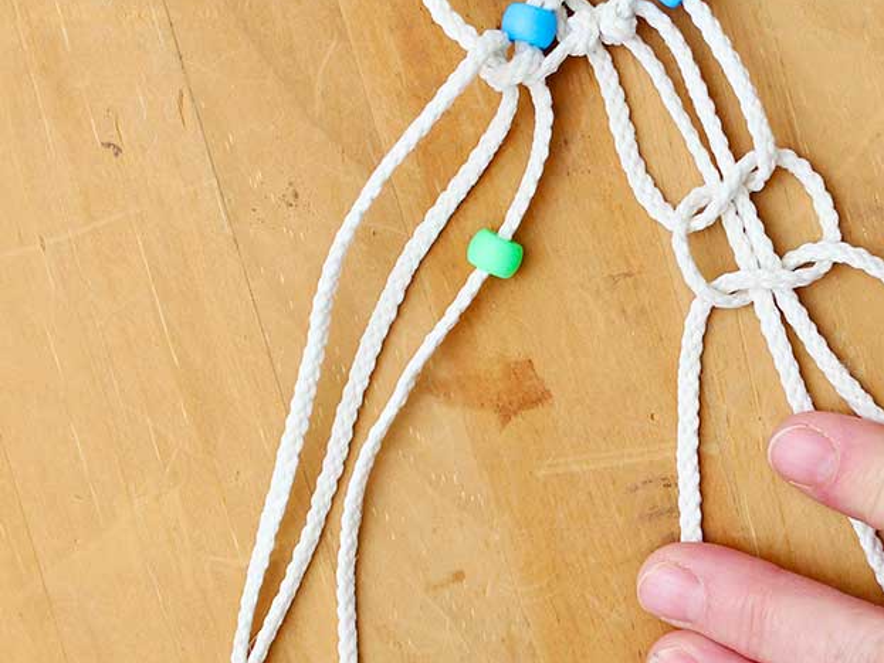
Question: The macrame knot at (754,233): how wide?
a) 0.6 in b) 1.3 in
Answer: b) 1.3 in

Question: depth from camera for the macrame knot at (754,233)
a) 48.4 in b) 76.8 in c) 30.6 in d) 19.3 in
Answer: d) 19.3 in

